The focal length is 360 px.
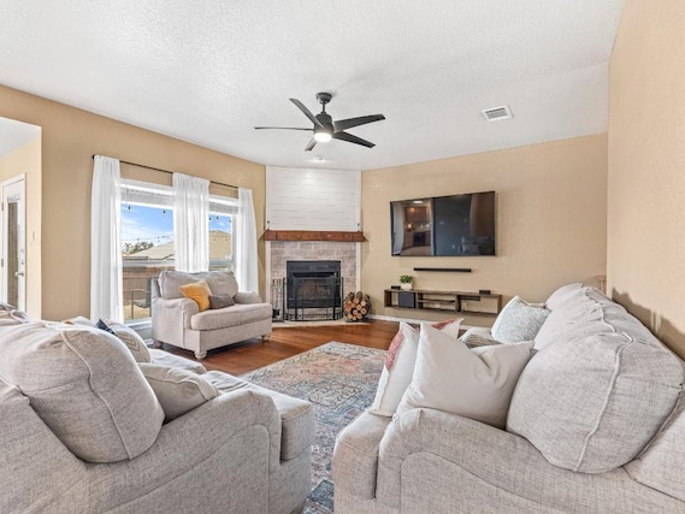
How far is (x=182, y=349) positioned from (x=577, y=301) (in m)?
4.09

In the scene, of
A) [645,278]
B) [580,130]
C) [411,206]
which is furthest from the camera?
[411,206]

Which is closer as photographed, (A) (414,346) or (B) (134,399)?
(B) (134,399)

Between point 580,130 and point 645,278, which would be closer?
point 645,278

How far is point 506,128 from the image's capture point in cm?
432

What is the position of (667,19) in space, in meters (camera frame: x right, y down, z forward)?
(1.26, -0.92, 1.38)

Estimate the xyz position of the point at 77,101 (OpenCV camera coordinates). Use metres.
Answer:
(-2.67, -1.57, 3.59)

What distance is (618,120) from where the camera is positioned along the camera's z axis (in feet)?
7.58

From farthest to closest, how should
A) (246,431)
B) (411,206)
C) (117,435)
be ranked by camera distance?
(411,206), (246,431), (117,435)

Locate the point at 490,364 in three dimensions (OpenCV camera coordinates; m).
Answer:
(0.50, 0.36, 1.20)

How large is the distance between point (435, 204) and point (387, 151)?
1126 mm

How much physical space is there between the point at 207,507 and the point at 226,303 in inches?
134

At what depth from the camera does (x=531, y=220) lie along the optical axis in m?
4.97

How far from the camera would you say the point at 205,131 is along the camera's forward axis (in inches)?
175

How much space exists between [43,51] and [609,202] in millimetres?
4393

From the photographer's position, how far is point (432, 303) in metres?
5.73

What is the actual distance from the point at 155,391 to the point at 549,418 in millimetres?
1214

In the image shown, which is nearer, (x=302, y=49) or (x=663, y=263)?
(x=663, y=263)

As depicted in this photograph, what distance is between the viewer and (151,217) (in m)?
4.69

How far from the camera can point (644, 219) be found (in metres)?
1.67

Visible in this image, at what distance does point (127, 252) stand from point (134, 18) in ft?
9.68

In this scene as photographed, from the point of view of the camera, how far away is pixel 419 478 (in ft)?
3.50

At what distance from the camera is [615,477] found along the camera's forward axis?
34.1 inches
